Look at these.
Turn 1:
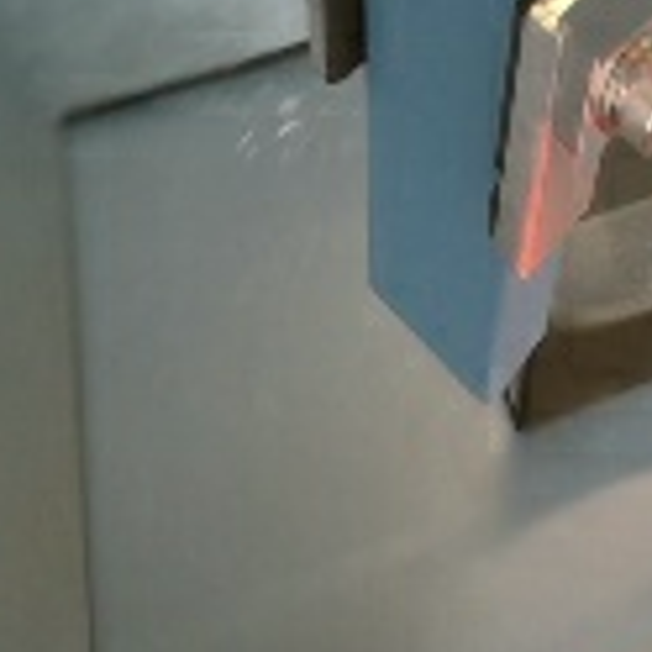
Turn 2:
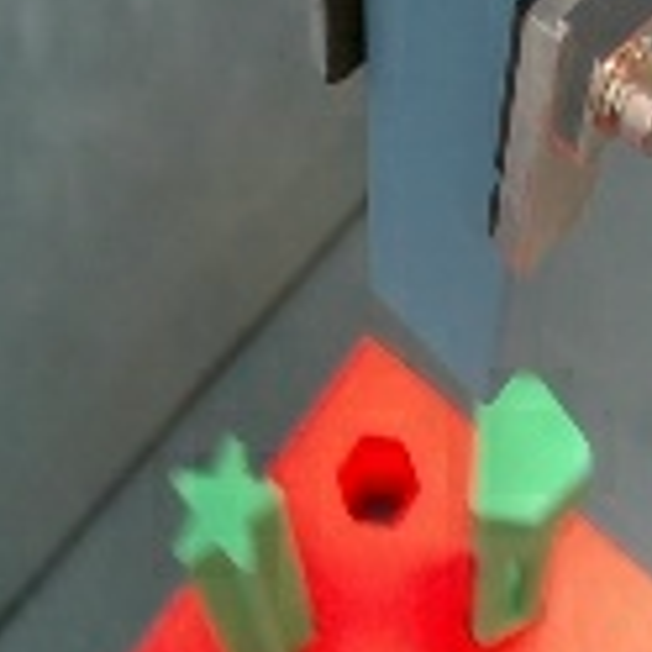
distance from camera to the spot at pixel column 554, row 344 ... 45.6 centimetres
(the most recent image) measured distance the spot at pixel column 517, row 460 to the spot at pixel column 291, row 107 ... 26.6 centimetres
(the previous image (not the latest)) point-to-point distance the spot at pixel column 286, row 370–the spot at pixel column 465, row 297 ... 25.8 centimetres
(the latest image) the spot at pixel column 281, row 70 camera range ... 47.6 centimetres
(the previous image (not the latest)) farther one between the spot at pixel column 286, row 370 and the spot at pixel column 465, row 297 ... the spot at pixel column 286, row 370
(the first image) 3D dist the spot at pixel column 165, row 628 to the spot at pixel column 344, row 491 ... 9.2 centimetres
